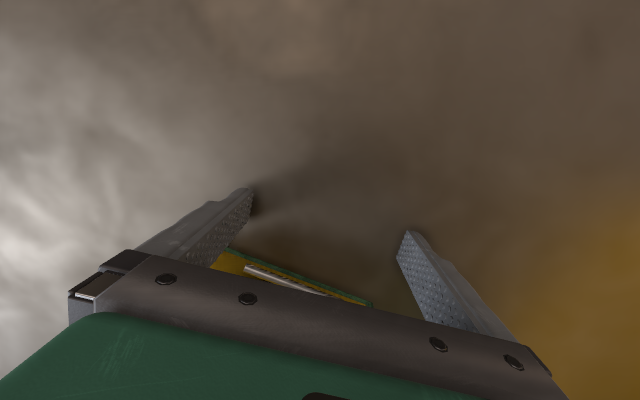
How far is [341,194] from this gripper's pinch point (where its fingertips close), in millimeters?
25

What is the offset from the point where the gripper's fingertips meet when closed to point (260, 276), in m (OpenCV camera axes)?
(-0.044, 0.032, -0.017)

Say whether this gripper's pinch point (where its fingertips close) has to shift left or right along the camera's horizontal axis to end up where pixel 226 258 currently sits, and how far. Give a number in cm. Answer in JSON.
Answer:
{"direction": "left", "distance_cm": 7.1}

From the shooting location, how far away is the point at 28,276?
20.7cm

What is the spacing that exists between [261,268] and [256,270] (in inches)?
0.78

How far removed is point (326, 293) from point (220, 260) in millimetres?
76

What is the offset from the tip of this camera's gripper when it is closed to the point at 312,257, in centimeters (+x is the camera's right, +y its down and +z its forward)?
(-1.1, 2.5, 0.8)

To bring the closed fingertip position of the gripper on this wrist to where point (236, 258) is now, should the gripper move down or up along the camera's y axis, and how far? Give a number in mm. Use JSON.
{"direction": "down", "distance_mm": 24}

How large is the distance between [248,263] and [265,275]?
25 millimetres

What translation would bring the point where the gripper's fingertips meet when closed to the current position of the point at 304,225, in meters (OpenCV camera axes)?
(-0.016, 0.000, 0.001)

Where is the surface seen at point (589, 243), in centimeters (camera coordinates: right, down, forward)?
(19.0, 3.1, 18.2)

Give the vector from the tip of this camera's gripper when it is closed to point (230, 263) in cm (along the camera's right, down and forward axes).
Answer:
(-6.7, 2.6, -0.6)

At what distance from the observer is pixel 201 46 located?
6.11 inches

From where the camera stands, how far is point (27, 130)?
17.3 cm

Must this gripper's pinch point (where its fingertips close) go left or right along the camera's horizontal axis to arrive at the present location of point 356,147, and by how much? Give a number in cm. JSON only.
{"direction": "right", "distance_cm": 1.9}

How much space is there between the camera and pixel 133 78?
162 millimetres

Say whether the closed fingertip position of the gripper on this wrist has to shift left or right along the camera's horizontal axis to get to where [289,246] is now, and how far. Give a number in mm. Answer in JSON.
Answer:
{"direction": "left", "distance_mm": 28}

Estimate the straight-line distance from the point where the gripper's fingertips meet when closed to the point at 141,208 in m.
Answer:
0.135

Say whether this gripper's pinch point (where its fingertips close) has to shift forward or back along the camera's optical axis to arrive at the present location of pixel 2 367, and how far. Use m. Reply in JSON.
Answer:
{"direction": "forward", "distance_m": 0.051}

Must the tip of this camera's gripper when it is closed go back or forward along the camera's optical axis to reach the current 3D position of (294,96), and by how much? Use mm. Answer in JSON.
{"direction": "back", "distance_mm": 24}
